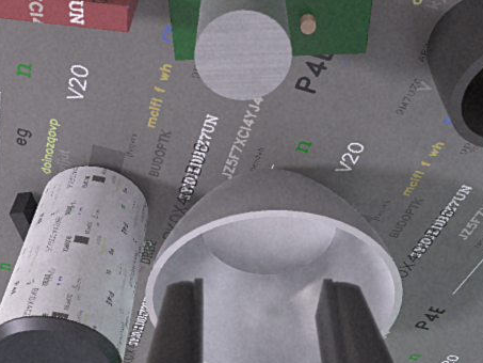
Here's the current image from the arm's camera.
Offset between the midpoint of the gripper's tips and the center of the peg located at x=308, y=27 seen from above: 45mm
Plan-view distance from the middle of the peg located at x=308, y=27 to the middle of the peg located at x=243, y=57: 33mm
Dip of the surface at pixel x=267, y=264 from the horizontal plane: 0°
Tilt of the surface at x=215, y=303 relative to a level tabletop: 66°
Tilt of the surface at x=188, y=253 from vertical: 27°
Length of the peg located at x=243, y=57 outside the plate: 59mm
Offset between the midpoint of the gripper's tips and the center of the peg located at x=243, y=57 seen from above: 24mm
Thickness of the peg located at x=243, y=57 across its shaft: 38mm
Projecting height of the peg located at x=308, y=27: 6mm
